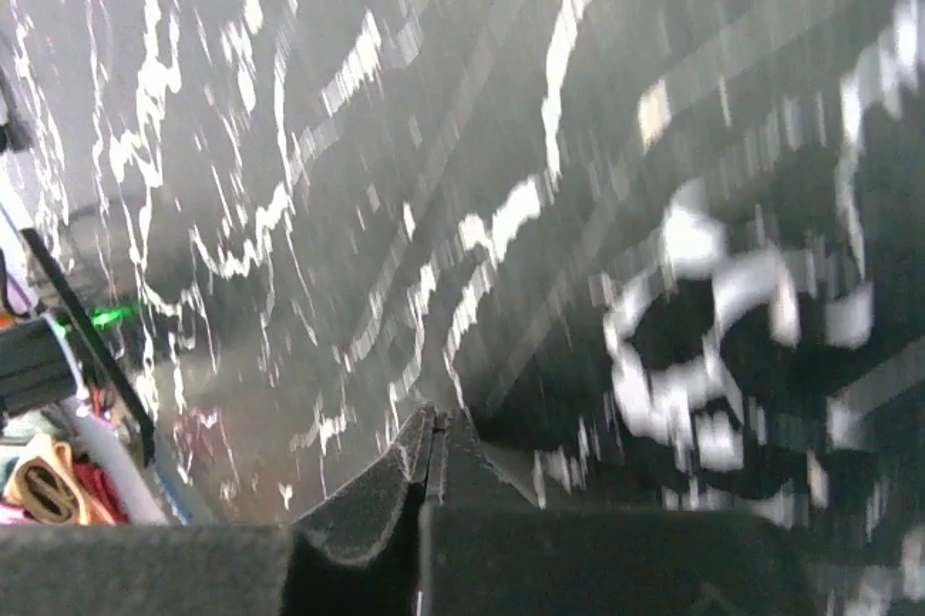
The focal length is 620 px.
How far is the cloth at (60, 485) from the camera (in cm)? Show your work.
True span ≈ 9.7 cm
Edges: (17, 464), (109, 510)
Span in pixels = √((109 - 17)² + (510 - 464)²) = 103 px
Depth = focal length × true span / span in pixels = 620 × 9.7 / 103 = 58.4 cm
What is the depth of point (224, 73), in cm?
17.2
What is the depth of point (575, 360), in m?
0.118
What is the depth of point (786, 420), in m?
0.092
